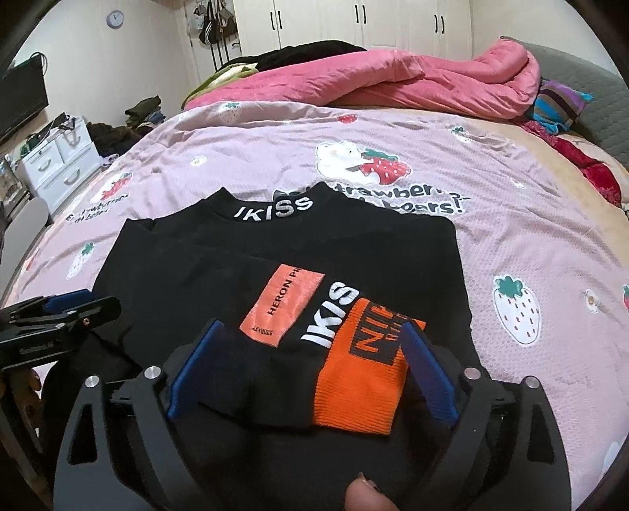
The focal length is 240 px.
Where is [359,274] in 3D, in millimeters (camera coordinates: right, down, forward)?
(36, 13, 184)

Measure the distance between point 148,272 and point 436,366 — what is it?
258mm

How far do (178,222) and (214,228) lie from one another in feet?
0.199

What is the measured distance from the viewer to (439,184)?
0.942ft

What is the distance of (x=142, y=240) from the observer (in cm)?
24.9

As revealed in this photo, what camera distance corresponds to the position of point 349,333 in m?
0.150

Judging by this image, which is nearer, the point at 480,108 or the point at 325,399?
the point at 325,399

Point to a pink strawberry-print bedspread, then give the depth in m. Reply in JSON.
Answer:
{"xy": [511, 220], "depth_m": 0.219}

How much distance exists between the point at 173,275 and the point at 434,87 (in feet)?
3.077

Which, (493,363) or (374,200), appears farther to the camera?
(374,200)

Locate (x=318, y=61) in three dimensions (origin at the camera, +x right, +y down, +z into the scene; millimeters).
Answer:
(18, -638, 592)

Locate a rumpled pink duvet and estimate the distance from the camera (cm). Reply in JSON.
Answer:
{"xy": [374, 83], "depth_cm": 60.7}

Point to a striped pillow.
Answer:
(558,102)

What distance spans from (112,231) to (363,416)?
0.413 metres

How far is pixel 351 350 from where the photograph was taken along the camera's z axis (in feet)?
0.466

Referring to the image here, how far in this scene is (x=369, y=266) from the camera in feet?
0.618

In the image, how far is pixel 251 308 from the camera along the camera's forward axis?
0.586 ft

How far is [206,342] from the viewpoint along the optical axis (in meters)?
0.093

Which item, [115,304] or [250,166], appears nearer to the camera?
[115,304]

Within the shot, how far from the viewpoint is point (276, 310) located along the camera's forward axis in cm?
17.3
